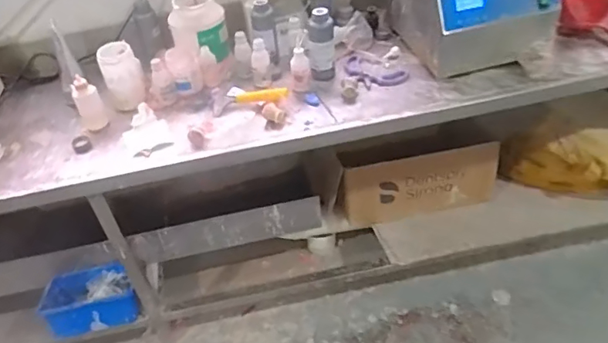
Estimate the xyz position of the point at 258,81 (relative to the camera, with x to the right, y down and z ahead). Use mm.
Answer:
(-123, -244, 1398)

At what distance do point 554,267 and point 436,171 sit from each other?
47.0 centimetres

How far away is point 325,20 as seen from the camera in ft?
4.410

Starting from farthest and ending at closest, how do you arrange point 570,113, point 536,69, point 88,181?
1. point 570,113
2. point 536,69
3. point 88,181

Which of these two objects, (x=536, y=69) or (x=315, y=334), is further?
(x=315, y=334)

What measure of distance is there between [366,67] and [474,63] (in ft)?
0.916

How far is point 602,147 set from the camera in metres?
1.681

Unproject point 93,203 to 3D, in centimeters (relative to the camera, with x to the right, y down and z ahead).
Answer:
(-50.1, 7.6, 120.6)

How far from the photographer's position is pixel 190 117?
1.328 meters

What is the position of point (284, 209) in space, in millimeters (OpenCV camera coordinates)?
(-63, 120, 1629)

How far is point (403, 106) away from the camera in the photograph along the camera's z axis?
130.3 cm

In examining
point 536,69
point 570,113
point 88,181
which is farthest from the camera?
point 570,113

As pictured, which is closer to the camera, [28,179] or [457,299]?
[28,179]

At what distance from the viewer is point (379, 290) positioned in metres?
1.723

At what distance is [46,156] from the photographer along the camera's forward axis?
1273 mm

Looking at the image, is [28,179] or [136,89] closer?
[28,179]

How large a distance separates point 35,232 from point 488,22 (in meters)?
1.537

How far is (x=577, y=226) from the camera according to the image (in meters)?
1.754

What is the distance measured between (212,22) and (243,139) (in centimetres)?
38.1

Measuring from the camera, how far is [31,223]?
1.681m

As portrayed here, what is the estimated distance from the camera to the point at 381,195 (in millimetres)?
1695

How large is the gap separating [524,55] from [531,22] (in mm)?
83

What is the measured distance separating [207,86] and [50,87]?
1.719 feet
